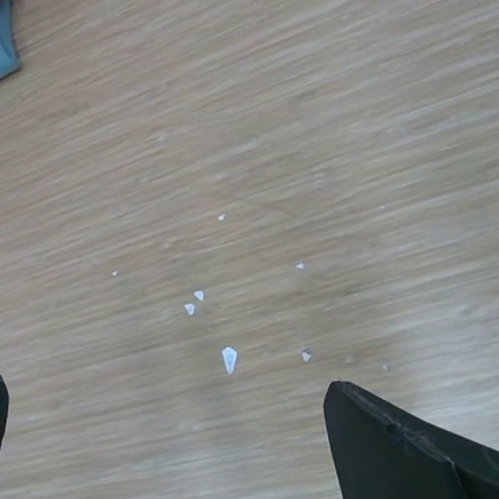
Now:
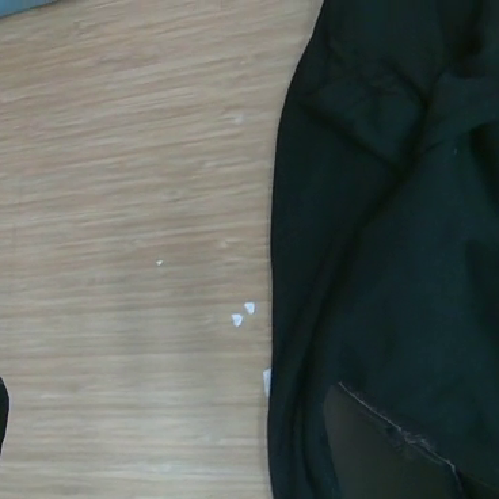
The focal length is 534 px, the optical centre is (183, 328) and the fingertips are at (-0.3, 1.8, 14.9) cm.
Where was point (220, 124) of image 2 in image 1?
[147, 145]
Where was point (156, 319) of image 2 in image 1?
[118, 324]
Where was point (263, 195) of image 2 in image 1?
[193, 195]
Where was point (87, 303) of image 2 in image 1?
[57, 323]
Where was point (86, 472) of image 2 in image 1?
[77, 484]
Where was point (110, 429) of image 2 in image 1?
[94, 436]
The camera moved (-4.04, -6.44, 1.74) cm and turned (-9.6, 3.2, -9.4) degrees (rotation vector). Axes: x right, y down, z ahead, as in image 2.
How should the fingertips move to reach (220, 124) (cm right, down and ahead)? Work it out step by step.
Match in image 1: (147, 145)
Lens distortion: small
Corrected for the turn = (147, 145) rotated by (9.6, -3.2, 9.4) degrees = (154, 31)
Parallax in y = 31 - 124 = -93 px
Pixels from centre = 31 - 328 = -297 px
Depth = (focal length * move down - pixels from centre * move ahead) / parallax = (534 * (-6.44) - (-297) * 1.74) / (-93) = (-3438.96 - (-516.78)) / (-93) = -2922.18 / (-93) = 31.4 cm
Right of the camera = (x - centre x) * depth / focal length = (220 - 183) * 31.4 / 534 = 2.2 cm
Down from the camera = (y - centre y) * depth / focal length = (124 - 328) * 31.4 / 534 = -12.0 cm
From the fingertips = (right, down, depth) - fingertips = (2.2, -12.0, 31.4) - (-0.3, 1.8, 14.9) = (2.5, -13.8, 16.5) cm
Between the fingers? no
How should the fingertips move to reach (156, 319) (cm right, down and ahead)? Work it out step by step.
Match in image 1: (118, 324)
Lens distortion: small
Corrected for the turn = (118, 324) rotated by (9.6, -3.2, 9.4) degrees = (95, 220)
Parallax in y = 220 - 319 = -99 px
Pixels from centre = 220 - 328 = -108 px
Depth = (focal length * move down - pixels from centre * move ahead) / parallax = (534 * (-6.44) - (-108) * 1.74) / (-99) = (-3438.96 - (-187.92)) / (-99) = -3251.04 / (-99) = 32.8 cm
Right of the camera = (x - centre x) * depth / focal length = (156 - 183) * 32.8 / 534 = -1.7 cm
Down from the camera = (y - centre y) * depth / focal length = (319 - 328) * 32.8 / 534 = -0.6 cm
From the fingertips = (right, down, depth) - fingertips = (-1.7, -0.6, 32.8) - (-0.3, 1.8, 14.9) = (-1.4, -2.4, 17.9) cm
Between the fingers? no
